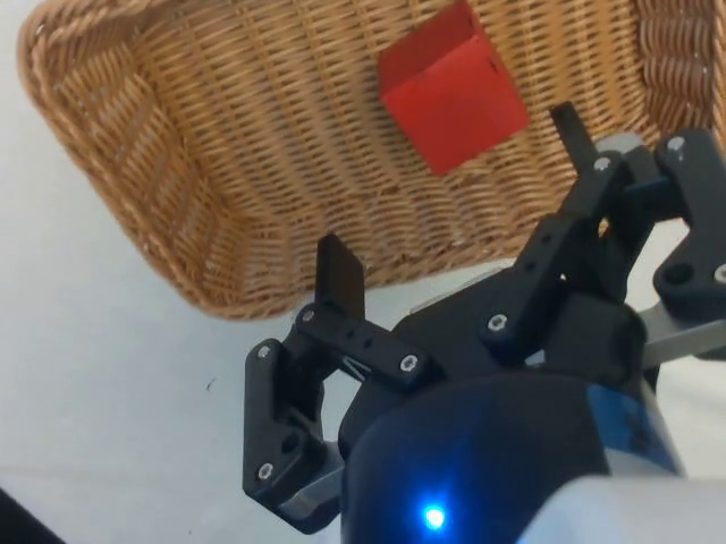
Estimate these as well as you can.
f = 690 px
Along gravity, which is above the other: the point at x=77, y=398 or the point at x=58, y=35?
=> The one that's higher is the point at x=58, y=35.
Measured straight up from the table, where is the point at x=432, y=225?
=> Measured up from the table, the point at x=432, y=225 is at 33 mm.
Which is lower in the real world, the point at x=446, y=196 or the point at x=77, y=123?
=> The one that's lower is the point at x=446, y=196.
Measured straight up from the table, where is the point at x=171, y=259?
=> Relative to the table, the height of the point at x=171, y=259 is 60 mm.
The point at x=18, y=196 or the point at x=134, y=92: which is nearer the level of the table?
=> The one that's lower is the point at x=18, y=196.
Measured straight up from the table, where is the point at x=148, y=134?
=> Relative to the table, the height of the point at x=148, y=134 is 29 mm.
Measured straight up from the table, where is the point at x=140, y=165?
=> Measured up from the table, the point at x=140, y=165 is at 43 mm.
